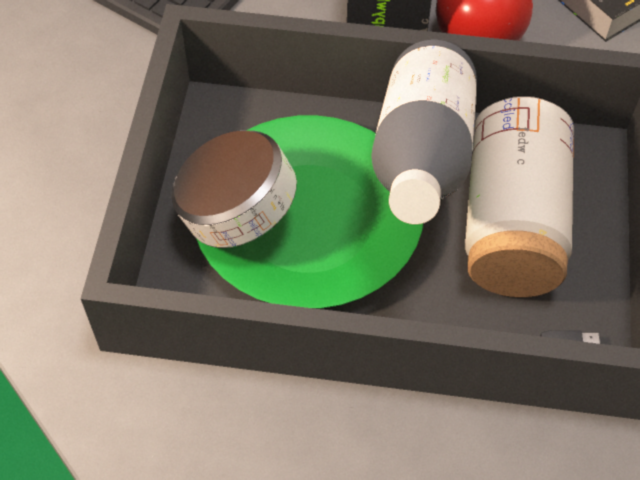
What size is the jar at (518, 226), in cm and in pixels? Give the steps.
Physical size ≈ 14.3 cm
Endpoints: (517, 296), (521, 97)
Size in the image = √((521 - 517)² + (296 - 97)²) = 199 px
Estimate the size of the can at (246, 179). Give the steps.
Physical size ≈ 8.2 cm
Endpoints: (187, 224), (282, 153)
Size in the image = √((282 - 187)² + (224 - 153)²) = 119 px
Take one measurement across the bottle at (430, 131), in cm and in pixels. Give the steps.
Physical size ≈ 6.1 cm
Endpoints: (377, 128), (472, 135)
Size in the image = √((472 - 377)² + (135 - 128)²) = 95 px
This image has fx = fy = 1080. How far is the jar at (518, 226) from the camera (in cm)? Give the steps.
Depth = focal length · physical size / size in the image = 1080 · 14.3 / 199 = 77.6 cm
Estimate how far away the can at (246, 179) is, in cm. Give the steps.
Depth = focal length · physical size / size in the image = 1080 · 8.2 / 119 = 74.4 cm
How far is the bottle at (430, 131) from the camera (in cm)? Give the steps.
Depth = focal length · physical size / size in the image = 1080 · 6.1 / 95 = 69.3 cm
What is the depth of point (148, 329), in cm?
71.0
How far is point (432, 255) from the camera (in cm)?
78.9
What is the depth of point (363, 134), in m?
0.826
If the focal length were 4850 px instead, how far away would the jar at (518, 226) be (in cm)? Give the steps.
Depth = focal length · physical size / size in the image = 4850 · 14.3 / 199 = 348.5 cm
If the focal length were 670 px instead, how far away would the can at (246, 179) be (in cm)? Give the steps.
Depth = focal length · physical size / size in the image = 670 · 8.2 / 119 = 46.2 cm
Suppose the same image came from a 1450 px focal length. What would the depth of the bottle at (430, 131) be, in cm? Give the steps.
Depth = focal length · physical size / size in the image = 1450 · 6.1 / 95 = 93.1 cm
